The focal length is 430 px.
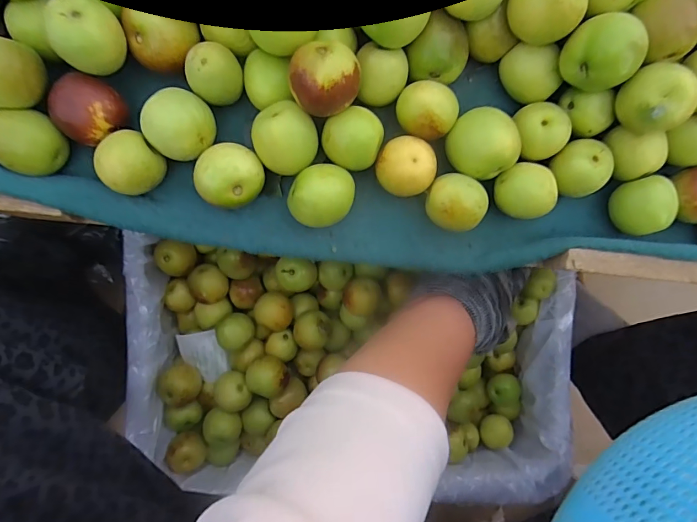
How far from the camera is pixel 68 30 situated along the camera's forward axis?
0.208 meters

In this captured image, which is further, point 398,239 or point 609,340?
point 609,340

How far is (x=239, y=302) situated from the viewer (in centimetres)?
42.3

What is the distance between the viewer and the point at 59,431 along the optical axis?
0.235 m

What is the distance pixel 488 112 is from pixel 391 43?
0.066 meters

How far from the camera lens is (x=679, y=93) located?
219 millimetres

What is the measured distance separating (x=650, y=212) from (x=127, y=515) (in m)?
0.358

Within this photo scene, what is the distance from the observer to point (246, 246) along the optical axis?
0.267 metres

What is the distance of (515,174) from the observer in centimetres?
25.1

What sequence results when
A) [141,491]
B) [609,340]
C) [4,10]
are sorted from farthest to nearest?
[609,340]
[141,491]
[4,10]

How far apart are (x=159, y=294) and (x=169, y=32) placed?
0.784ft

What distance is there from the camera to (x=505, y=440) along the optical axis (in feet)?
1.491

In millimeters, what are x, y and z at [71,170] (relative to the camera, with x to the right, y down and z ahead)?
(-167, -55, 257)

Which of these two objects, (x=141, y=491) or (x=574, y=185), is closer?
(x=574, y=185)

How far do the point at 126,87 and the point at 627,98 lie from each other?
280 millimetres

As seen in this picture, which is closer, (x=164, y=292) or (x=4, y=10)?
(x=4, y=10)

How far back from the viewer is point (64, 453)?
0.238m

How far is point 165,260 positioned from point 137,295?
1.54 inches

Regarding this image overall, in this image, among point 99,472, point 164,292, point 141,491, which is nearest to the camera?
point 99,472

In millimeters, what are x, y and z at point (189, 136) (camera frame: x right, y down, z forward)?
(-86, -68, 233)

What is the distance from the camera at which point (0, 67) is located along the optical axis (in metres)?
0.213

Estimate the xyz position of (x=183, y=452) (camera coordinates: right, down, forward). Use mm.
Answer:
(-156, 182, 405)

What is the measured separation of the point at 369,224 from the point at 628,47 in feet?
0.541
